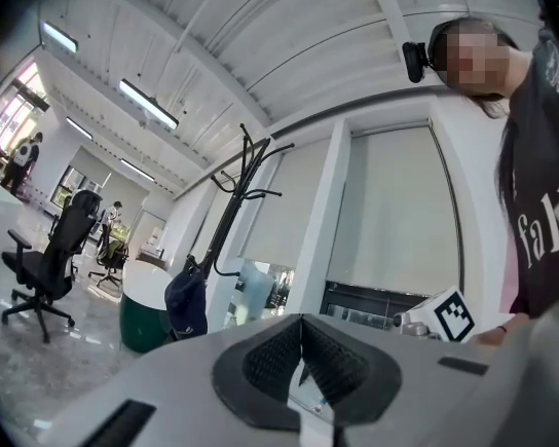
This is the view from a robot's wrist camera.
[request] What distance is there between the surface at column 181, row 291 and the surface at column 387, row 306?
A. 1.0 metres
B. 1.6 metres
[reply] A
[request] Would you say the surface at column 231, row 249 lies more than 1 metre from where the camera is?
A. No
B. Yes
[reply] B
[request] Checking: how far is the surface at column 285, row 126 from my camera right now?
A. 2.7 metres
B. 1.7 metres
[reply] B
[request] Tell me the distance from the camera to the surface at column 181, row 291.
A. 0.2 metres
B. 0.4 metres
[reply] B
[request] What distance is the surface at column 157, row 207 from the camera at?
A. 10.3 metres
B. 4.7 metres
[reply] B
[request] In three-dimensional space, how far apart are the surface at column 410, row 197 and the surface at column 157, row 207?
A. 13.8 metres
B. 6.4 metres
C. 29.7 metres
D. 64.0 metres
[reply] B
